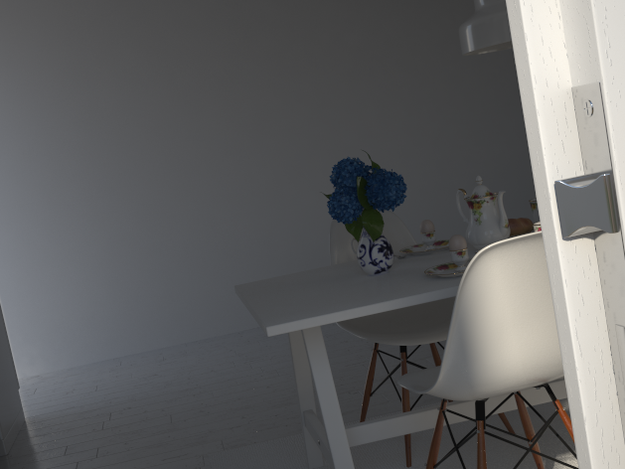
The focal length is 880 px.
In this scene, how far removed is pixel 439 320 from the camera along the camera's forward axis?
10.0 feet

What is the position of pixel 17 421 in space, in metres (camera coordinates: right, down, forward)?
(-1.42, 0.90, 4.10)

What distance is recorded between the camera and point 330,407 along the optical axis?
7.84 ft

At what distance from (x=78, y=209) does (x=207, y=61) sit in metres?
1.20

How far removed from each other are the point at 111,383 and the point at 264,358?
34.1 inches

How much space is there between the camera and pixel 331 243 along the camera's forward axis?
3.19 metres

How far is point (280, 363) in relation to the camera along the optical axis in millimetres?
4546

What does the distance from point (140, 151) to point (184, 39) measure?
74 cm

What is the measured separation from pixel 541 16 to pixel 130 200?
5.17 metres

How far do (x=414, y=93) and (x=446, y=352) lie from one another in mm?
3832

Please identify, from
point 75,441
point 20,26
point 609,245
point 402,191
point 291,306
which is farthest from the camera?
point 20,26

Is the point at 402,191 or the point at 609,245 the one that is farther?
the point at 402,191

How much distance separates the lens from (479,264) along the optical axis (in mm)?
1971

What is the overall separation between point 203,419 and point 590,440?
3.53m

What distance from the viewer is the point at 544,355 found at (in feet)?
6.76

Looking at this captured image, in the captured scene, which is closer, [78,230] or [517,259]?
[517,259]

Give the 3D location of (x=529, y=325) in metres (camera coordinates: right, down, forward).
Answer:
(0.49, 0.21, 2.03)

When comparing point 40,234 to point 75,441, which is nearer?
point 75,441

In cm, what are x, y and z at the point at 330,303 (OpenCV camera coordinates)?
(5, 18, 232)

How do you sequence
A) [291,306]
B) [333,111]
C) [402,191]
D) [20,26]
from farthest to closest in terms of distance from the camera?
[333,111]
[20,26]
[402,191]
[291,306]

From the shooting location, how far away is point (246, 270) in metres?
5.55

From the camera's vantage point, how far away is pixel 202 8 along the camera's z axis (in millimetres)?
5387

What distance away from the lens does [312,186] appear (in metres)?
5.59
